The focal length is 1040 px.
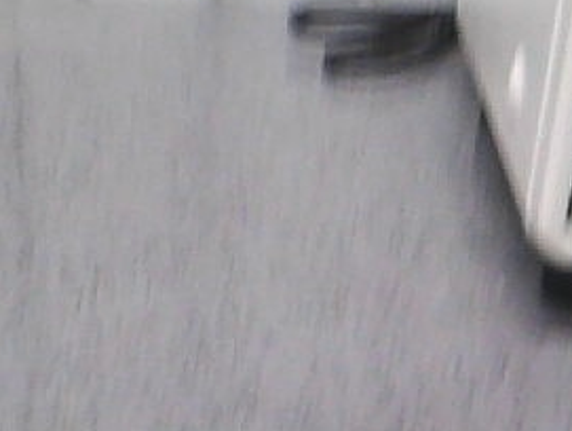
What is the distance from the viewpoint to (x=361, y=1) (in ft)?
1.871

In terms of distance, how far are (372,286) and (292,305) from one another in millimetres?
26

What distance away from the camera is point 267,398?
0.834 feet

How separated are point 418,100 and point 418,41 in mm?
54

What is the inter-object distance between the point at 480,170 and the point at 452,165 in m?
0.011

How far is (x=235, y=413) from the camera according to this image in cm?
24.9

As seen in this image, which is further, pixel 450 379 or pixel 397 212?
pixel 397 212

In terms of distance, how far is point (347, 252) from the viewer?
1.066 feet

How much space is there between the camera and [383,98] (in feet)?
1.473

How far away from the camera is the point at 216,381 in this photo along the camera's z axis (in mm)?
261

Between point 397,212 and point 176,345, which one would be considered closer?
point 176,345

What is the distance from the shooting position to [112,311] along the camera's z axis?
0.952 ft

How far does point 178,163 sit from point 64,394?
0.471 feet

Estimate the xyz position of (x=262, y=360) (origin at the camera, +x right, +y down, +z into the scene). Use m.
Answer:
(-0.006, 0.038, 0.269)

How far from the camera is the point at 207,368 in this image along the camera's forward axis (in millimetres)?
266

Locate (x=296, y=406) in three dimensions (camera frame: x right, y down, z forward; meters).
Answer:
(0.003, 0.046, 0.252)

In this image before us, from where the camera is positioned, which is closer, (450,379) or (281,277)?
(450,379)

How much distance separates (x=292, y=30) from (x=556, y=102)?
0.899ft

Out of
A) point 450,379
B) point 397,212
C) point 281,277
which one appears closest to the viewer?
point 450,379

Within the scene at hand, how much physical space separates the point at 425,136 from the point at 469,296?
0.125 m

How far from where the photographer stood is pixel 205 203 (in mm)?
354

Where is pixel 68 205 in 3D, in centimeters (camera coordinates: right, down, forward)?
(-7.1, -0.3, 34.9)

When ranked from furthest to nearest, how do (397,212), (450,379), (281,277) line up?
(397,212) → (281,277) → (450,379)
